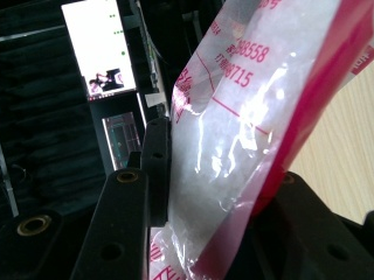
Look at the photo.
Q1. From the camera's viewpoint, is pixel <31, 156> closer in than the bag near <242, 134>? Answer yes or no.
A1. no

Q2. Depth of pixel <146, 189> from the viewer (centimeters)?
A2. 7.2

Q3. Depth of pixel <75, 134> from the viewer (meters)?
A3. 2.417

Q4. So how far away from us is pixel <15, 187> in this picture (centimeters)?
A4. 237.8

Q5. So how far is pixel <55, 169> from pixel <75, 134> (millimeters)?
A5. 396

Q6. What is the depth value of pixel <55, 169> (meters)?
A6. 2.411

